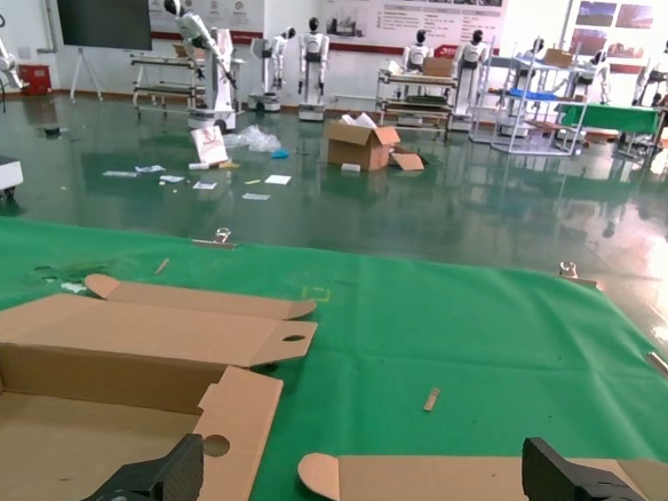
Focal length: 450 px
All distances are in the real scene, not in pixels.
* **Euclidean the spot at (6, 376)–the spot at (119, 267):** 0.27 metres
* **Euclidean the spot at (150, 183)–the spot at (468, 61):** 4.07 metres
* **Euclidean the spot at (429, 233)–the spot at (23, 21):** 6.10 metres
* **the spot at (95, 70) z-depth:** 6.19 metres
* **the spot at (468, 61) depth from viewpoint:** 5.47 metres
